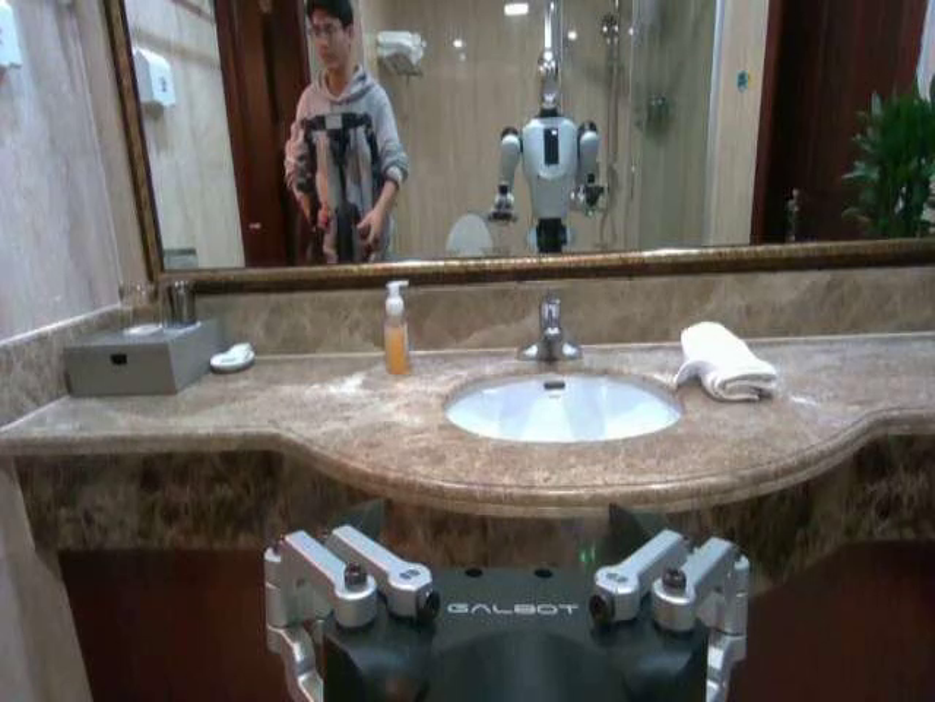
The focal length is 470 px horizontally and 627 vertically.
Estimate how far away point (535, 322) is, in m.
1.02
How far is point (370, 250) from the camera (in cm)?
187.8
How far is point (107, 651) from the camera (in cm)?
98.1
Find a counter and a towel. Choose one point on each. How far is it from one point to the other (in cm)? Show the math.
Counter: at (351, 417), depth ≈ 78.6 cm
Towel: at (726, 360), depth ≈ 75.3 cm
Offset across the image ≈ 61.4 cm
Depth offset = 78.6 − 75.3 = 3.3 cm
Straight-line distance = √(offset across the image² + depth offset²) = √(61.4² + 3.3²) = 61.5 cm
